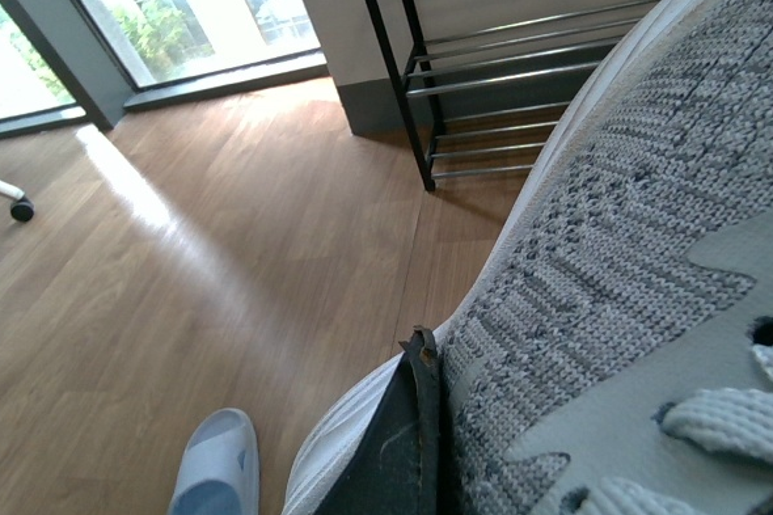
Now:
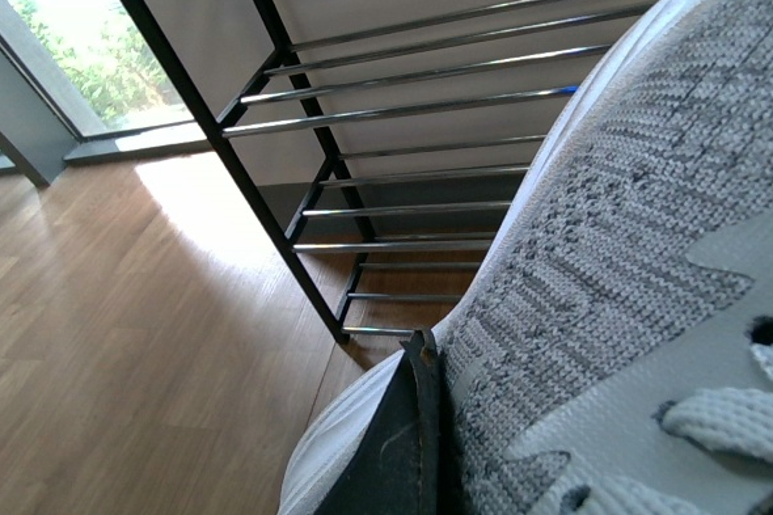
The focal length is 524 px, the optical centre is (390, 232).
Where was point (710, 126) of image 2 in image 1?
on the gripper
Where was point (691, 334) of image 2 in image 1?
on the gripper
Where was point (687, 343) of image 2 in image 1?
on the gripper
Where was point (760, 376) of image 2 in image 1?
on the gripper
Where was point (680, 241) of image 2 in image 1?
on the gripper
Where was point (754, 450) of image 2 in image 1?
on the gripper
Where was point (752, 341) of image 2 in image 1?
on the gripper
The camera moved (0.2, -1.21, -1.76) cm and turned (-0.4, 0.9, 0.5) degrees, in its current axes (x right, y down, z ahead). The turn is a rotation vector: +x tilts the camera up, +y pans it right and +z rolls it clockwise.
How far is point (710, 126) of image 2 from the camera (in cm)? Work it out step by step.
Match in image 1: it moves with the camera, so can't triangulate
Estimated depth ≈ 7.4 cm
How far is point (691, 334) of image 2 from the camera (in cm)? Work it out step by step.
Match in image 1: it moves with the camera, so can't triangulate
Estimated depth ≈ 6.5 cm
